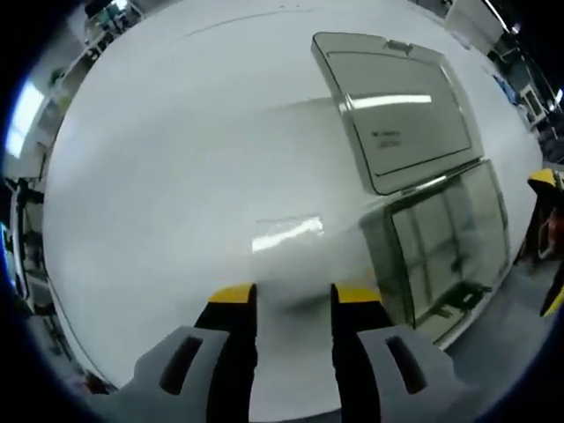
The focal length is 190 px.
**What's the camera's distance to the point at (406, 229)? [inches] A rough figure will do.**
5in

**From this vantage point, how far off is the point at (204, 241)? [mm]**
132mm

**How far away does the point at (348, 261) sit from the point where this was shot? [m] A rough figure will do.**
0.13m

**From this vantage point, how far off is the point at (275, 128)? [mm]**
151mm

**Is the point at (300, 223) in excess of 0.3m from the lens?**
nope

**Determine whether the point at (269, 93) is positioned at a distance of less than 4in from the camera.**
nope

